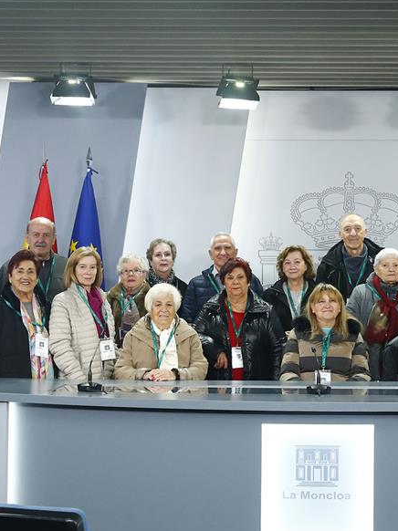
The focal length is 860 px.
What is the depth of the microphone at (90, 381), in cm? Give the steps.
Opposite edges: (92, 356), (92, 392)
Real size across the line of sight ≈ 16.3 cm
Apparent size = 392 - 356 = 36 px
Depth = focal length · real size / apparent size = 860 · 16.3 / 36 = 389.4 cm
